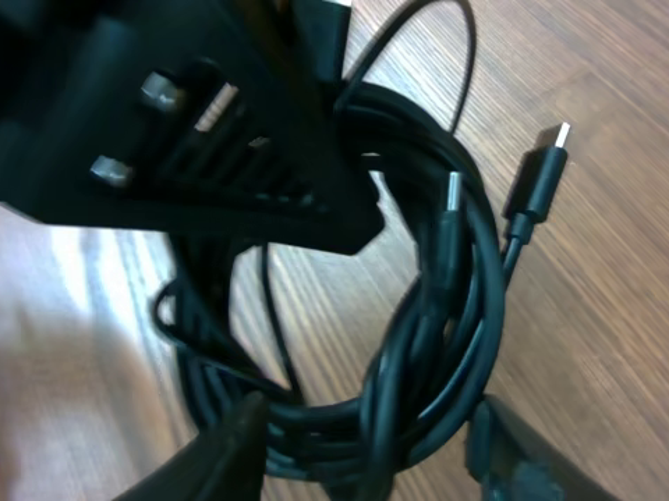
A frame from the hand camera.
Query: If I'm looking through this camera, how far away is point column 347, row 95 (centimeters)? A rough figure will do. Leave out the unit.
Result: 10
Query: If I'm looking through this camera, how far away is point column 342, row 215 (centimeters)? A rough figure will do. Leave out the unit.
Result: 11
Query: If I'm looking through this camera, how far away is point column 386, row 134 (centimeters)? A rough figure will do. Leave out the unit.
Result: 11
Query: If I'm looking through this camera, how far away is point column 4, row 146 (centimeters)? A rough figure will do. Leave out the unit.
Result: 8
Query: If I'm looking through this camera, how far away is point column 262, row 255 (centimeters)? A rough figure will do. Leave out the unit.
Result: 29
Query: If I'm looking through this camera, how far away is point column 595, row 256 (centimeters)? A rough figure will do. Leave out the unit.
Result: 24
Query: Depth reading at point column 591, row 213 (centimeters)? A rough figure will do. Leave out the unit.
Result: 25
